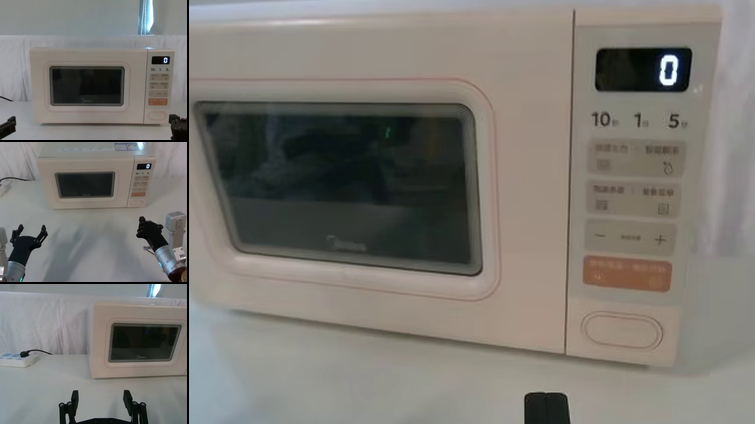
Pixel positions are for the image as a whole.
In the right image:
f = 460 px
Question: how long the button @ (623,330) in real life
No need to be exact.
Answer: Roughly 2 inches at its longest.

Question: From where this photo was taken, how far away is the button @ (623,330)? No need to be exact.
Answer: It's roughly 13 inches from the lens.

